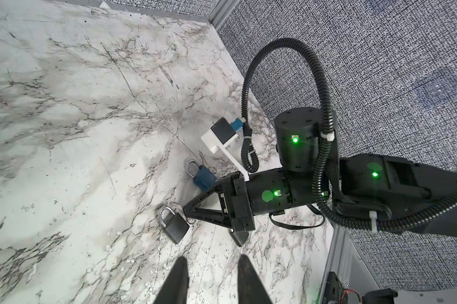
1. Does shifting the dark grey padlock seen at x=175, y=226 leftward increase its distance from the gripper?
Yes.
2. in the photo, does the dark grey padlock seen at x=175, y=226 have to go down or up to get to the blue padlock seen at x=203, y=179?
Up.
